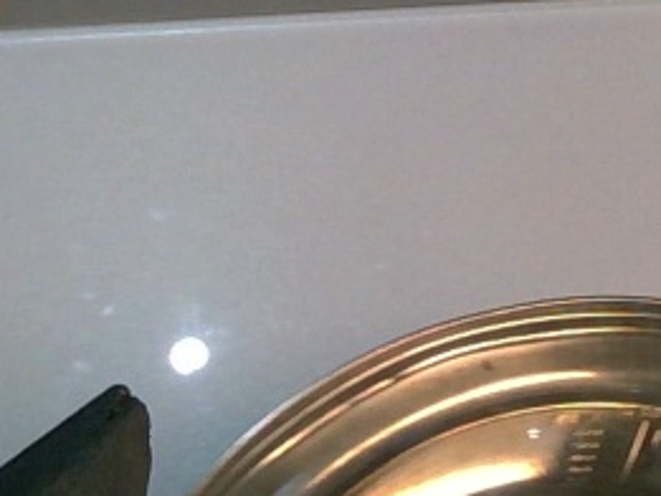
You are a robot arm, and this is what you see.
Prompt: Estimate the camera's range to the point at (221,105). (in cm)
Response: roughly 50.7 cm

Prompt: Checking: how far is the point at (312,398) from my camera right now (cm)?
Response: roughly 24.7 cm

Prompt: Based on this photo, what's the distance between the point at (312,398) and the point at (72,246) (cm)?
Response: roughly 25.0 cm

